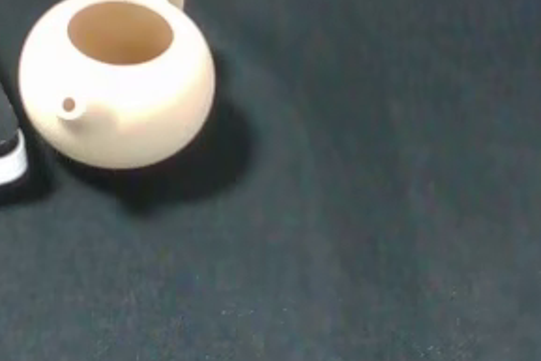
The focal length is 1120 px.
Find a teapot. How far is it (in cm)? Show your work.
Location: (118, 79)
Endpoints: (24, 109), (209, 48)
Span in pixels = sqrt((209 - 24)^2 + (109 - 48)^2) = 195 px
Actual span: about 8.5 cm
Depth = focal length * actual span / span in pixels = 1120 * 8.5 / 195 = 48.8 cm
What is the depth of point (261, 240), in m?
0.489
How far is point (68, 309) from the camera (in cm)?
45.7
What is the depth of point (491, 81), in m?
0.571
